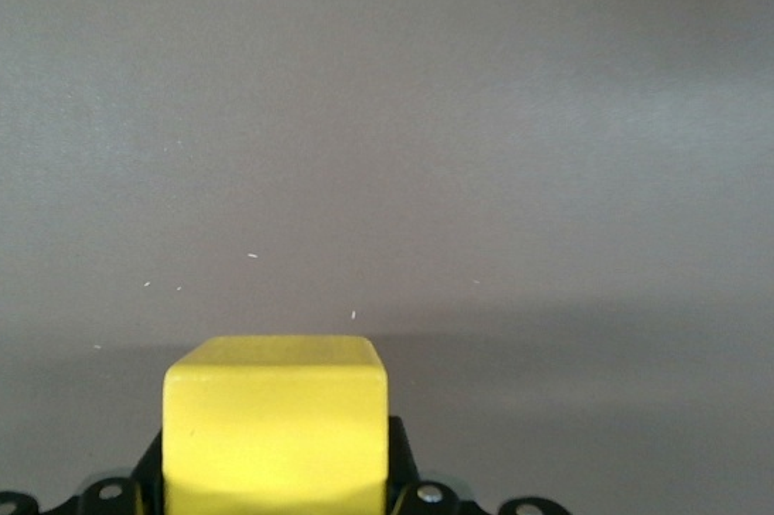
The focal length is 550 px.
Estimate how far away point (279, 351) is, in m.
0.14
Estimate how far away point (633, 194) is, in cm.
23.4
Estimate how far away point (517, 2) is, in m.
0.23
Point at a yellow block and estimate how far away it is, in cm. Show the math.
Location: (275, 420)
Edges: (163, 459), (387, 459)
Span in pixels = 387 − 163 = 224 px
Real span ≈ 4.9 cm
Distance = focal length × real span ÷ span in pixels = 550 × 4.9 ÷ 224 = 12.0 cm
